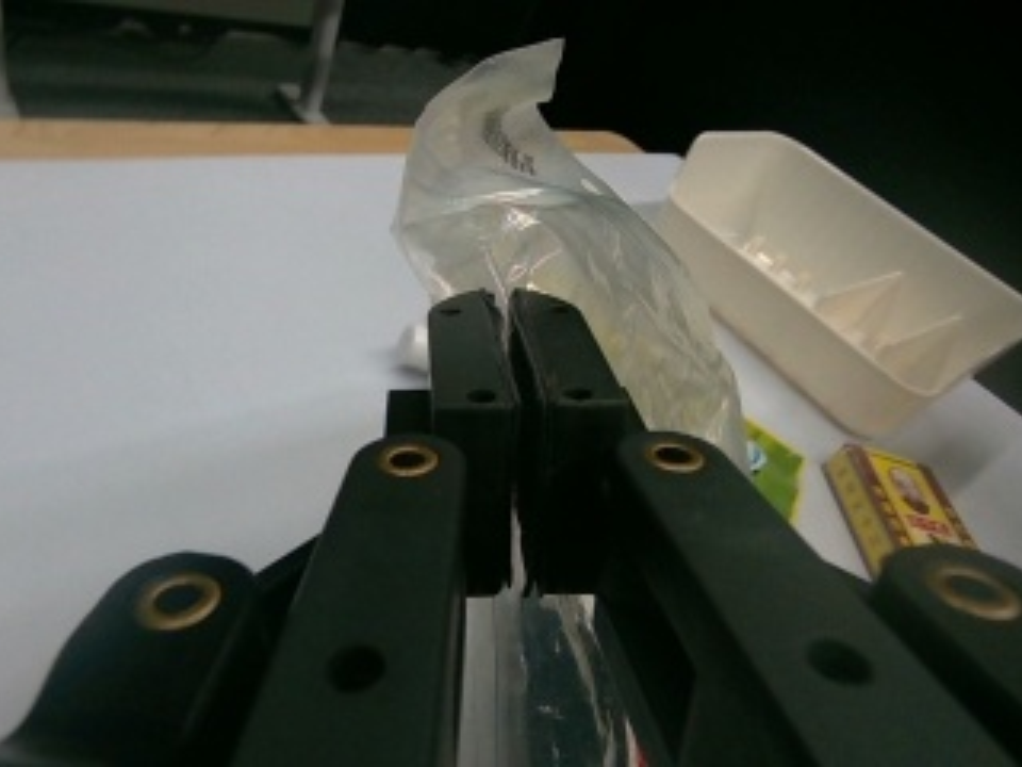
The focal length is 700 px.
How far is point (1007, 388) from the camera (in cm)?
63.2
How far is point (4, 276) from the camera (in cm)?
30.0
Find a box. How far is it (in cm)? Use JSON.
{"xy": [863, 308], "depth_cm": 51.5}
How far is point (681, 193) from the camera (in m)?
0.514
